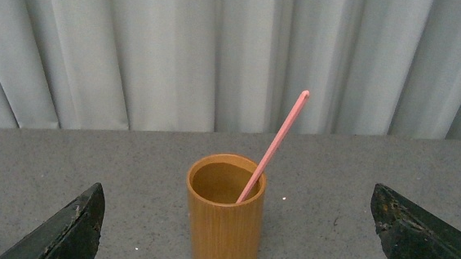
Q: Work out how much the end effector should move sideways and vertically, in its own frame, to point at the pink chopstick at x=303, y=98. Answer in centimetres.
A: Shift 7.8 cm right and 5.8 cm down.
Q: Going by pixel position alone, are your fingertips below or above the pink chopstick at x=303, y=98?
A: In the picture, the fingertips are below the pink chopstick at x=303, y=98.
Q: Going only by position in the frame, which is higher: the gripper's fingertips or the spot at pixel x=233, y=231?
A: The gripper's fingertips are higher in the frame.
